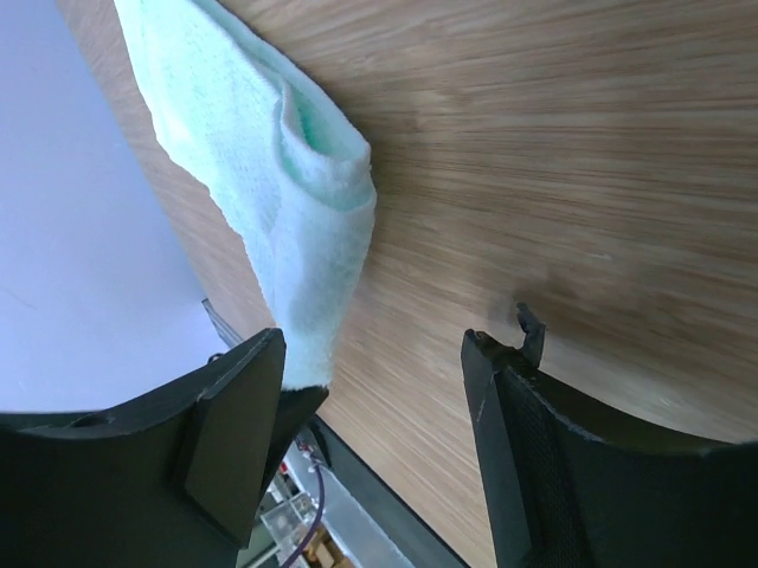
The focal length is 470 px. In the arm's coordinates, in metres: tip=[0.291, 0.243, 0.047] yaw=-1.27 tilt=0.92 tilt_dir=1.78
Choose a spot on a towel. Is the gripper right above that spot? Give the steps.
Towel: at (241, 117)
Going straight down, the gripper lands at: (449, 293)
Gap right in the image ≈ -0.107 m
Gap up in the image ≈ 0.029 m
Image right, in the arm's axes = (cos(yaw), sin(yaw)) = (cos(-1.27), sin(-1.27)) = (0.296, -0.955)
Image up, in the arm's axes = (-sin(yaw), cos(yaw)) = (0.955, 0.296)
Move = gap right × image right + gap up × image up = -0.107 × (0.296, -0.955) + 0.029 × (0.955, 0.296) = (-0.004, 0.111) m
Target = tip + move = (0.291, 0.243) + (-0.004, 0.111) = (0.287, 0.354) m
Distance to move = √((-0.004)² + 0.111²) = 0.111 m
Lined up (within 0.02 m)? 0.111 ≥ 0.02, so no
